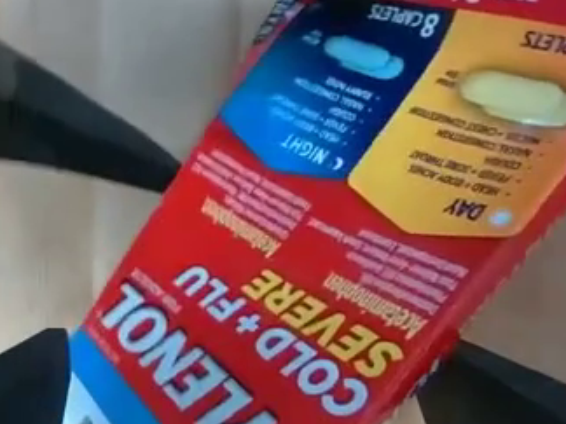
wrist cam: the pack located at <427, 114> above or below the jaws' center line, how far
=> 4.6 cm up
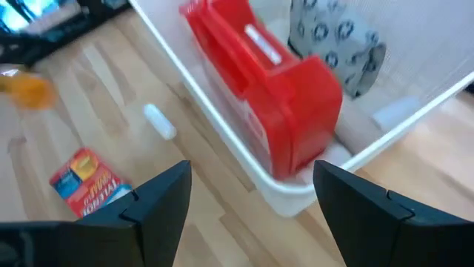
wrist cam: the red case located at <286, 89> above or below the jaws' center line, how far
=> 1.7 cm up
